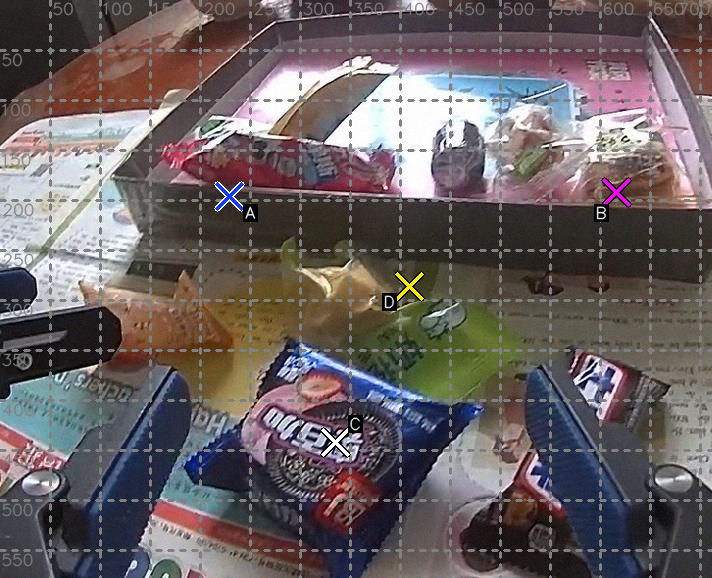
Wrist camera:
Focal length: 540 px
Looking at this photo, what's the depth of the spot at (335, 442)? About 16.2 centimetres.
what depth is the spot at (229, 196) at About 24.3 centimetres.
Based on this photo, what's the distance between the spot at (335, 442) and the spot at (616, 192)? About 15.3 centimetres.
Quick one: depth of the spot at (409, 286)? About 23.2 centimetres.
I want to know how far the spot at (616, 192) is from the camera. About 20.7 centimetres.
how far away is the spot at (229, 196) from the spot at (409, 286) About 9.3 centimetres.
